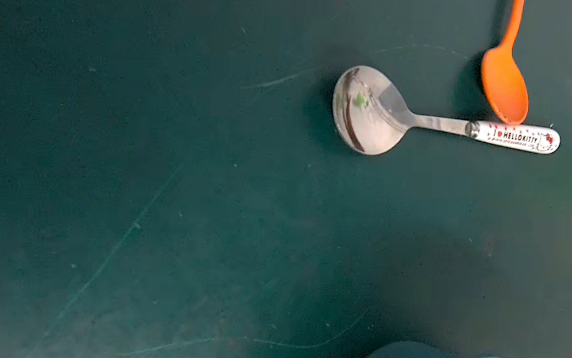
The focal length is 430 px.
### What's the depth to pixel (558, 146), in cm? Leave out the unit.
27.1

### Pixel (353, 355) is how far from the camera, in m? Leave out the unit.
0.205

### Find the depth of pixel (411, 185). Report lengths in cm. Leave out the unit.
21.9

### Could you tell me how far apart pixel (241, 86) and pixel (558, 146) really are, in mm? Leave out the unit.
223

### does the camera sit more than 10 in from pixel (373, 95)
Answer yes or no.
no

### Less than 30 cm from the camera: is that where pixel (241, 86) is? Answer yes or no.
yes

